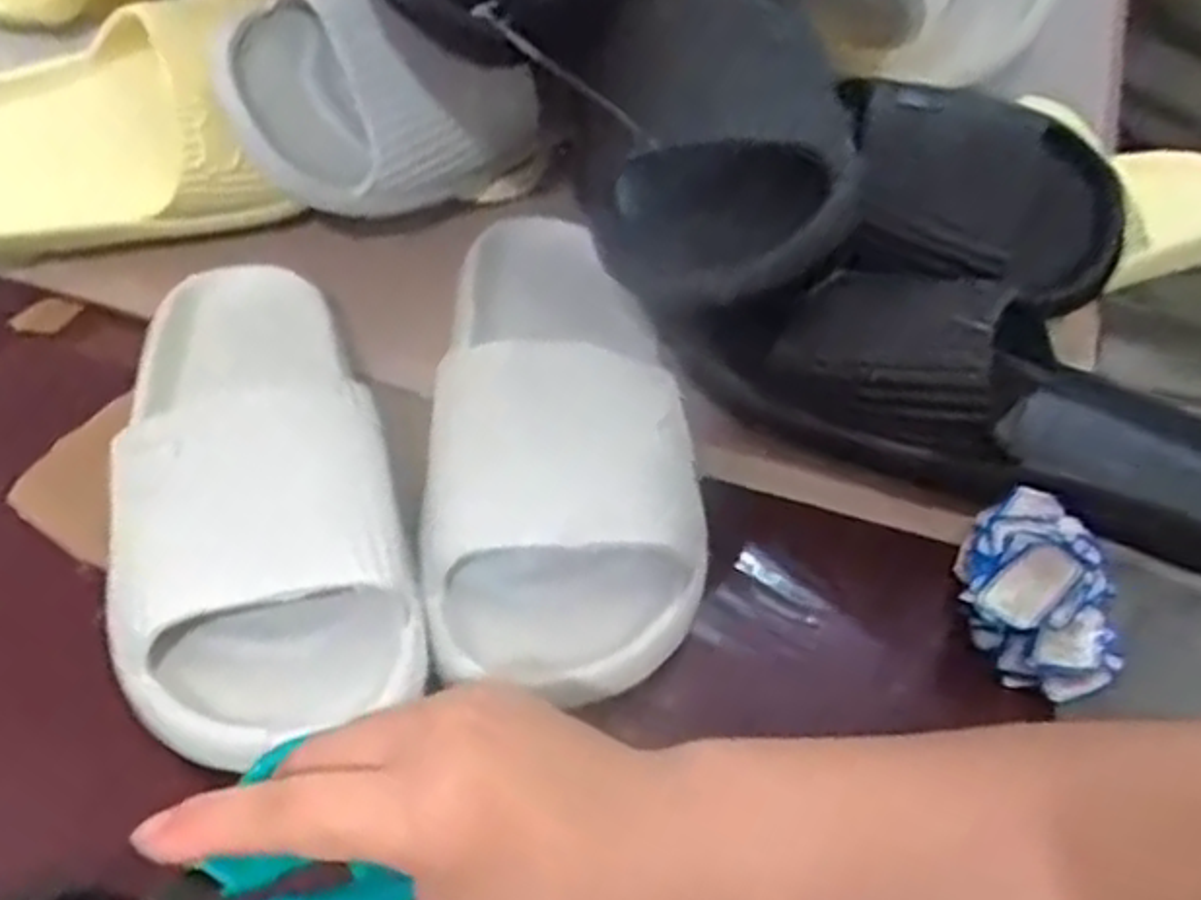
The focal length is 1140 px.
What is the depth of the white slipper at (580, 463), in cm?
47.3
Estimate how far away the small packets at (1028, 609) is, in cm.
43.2
